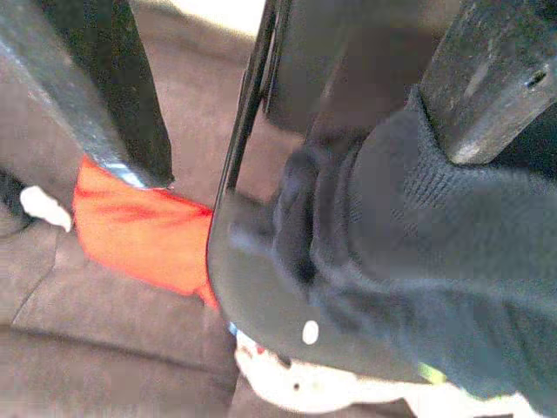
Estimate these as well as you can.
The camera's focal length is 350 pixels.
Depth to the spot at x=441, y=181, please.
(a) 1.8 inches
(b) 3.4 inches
(b) 3.4 inches
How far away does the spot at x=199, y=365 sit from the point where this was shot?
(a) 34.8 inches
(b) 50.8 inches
(a) 34.8 inches
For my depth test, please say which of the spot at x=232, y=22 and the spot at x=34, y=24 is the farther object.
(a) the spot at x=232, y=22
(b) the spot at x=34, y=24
(a) the spot at x=232, y=22
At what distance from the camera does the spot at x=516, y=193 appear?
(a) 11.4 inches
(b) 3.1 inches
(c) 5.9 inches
(b) 3.1 inches
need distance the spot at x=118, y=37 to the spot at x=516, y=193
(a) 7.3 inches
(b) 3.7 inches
(b) 3.7 inches
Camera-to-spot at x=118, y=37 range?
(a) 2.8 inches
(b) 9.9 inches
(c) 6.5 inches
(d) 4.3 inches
(a) 2.8 inches
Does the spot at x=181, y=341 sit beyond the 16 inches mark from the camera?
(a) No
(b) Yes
(b) Yes
